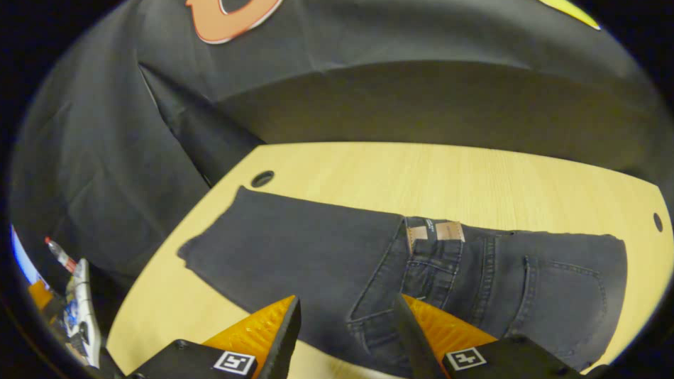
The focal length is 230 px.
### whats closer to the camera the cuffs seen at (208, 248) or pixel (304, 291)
Pixel (304, 291)

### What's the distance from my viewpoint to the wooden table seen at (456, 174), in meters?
0.334 m

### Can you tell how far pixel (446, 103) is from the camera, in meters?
0.320 m

